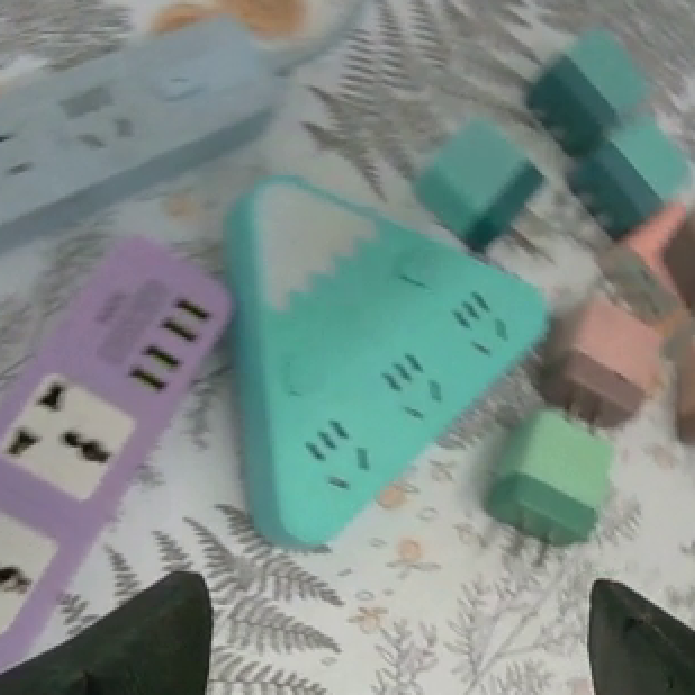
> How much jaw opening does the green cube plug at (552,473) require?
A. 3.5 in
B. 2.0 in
B. 2.0 in
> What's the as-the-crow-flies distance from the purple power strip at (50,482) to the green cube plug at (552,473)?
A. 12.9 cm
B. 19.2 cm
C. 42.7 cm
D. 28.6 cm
B. 19.2 cm
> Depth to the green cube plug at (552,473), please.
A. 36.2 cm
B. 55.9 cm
A. 36.2 cm
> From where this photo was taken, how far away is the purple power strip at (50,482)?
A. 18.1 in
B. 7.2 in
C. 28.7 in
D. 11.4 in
D. 11.4 in
